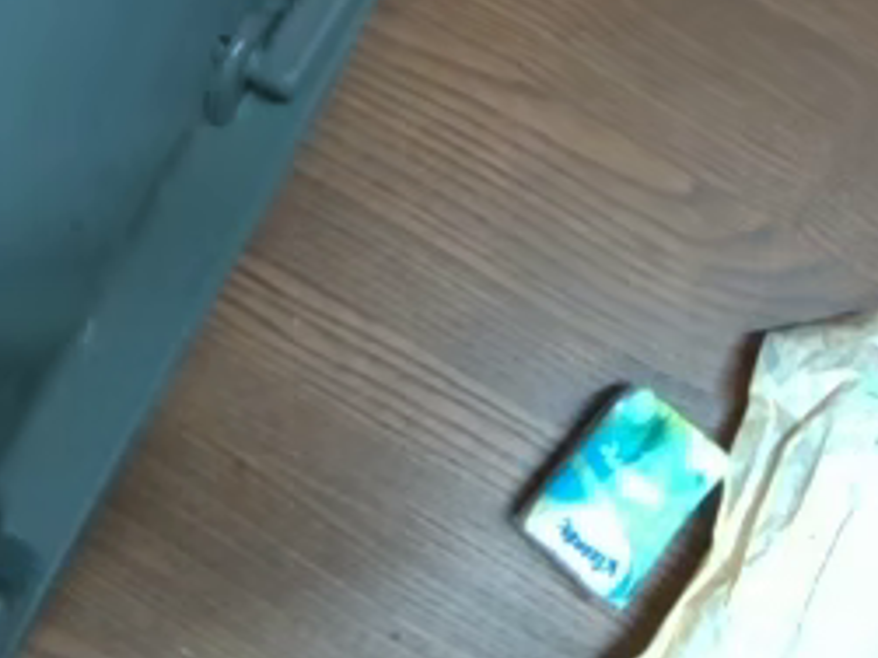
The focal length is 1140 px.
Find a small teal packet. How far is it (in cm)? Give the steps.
Location: (638, 474)
Edge pixels: (566, 568), (680, 417)
Apparent size = √((680 − 566)² + (568 − 417)²) = 189 px
True size ≈ 7.3 cm
Depth = focal length × true size ÷ apparent size = 1140 × 7.3 ÷ 189 = 44.0 cm
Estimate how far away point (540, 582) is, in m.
0.46
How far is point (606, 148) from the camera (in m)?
0.49
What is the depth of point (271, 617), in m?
0.44
